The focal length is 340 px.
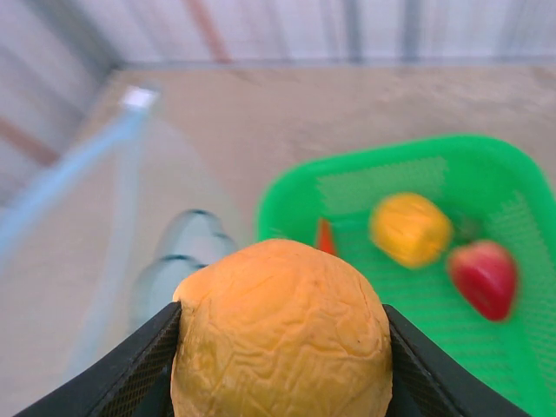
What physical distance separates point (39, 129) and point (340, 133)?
59.6cm

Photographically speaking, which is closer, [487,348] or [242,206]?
[487,348]

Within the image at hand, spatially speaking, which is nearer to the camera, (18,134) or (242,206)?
(242,206)

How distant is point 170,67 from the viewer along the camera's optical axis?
0.703m

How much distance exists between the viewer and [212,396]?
7.3 centimetres

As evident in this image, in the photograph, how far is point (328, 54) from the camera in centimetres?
58.4

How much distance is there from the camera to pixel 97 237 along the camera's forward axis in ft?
1.779

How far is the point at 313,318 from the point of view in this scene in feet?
0.252

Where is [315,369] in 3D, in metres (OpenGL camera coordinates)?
(0.008, -0.034, -0.072)

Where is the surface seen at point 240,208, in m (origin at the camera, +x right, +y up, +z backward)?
(-0.051, -0.002, -0.489)

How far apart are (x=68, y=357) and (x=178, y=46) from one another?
575 millimetres

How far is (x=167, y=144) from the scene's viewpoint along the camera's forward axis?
59.4 cm

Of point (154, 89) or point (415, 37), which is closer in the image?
point (415, 37)

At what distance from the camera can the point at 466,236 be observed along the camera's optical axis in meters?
0.355

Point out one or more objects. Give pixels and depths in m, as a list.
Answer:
- carrot (325, 236): 0.408 m
- zip-top bag (186, 261): 0.475 m
- orange round fruit (279, 335): 0.074 m

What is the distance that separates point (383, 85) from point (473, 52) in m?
0.136

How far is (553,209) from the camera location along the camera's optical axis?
0.913 ft

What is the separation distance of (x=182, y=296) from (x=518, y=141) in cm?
46.8
